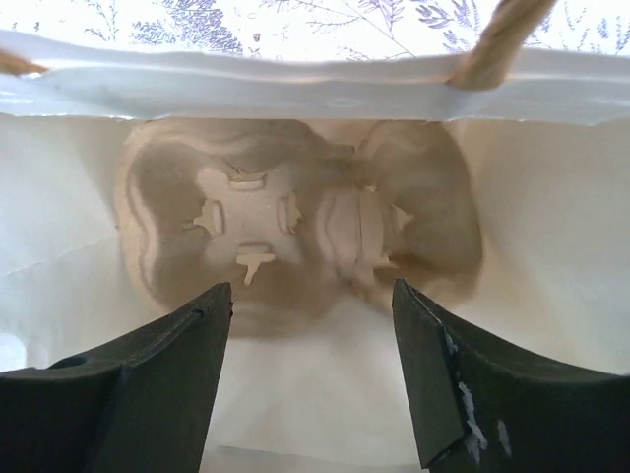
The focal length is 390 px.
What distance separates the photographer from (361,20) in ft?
0.96

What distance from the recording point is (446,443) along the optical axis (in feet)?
0.29

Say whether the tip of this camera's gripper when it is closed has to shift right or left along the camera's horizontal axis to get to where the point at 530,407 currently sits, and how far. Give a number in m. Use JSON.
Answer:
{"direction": "right", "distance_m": 0.032}

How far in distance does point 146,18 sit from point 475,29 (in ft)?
0.84

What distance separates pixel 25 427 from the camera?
4.9 centimetres

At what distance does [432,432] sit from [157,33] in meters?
0.34

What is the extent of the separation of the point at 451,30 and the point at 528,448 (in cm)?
30.5

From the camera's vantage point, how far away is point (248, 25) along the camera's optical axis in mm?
300

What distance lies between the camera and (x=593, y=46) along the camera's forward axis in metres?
0.28

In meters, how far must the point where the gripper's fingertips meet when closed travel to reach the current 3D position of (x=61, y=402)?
0.10

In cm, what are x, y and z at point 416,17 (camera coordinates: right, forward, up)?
(7.6, 28.8, 16.8)

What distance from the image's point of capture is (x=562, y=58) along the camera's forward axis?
279mm

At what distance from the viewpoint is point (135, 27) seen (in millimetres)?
308

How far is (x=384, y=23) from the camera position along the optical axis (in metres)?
0.29

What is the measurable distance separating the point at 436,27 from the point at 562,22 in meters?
0.09

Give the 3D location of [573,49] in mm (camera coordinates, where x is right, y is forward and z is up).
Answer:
(191, 283, 141)

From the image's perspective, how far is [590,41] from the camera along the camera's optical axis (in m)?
0.28

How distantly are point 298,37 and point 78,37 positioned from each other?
18.3cm

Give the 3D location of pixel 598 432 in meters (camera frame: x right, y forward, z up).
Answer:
(0.034, 0.046, -0.023)

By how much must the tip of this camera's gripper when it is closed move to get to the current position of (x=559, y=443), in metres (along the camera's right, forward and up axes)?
(0.035, -0.096, -0.009)
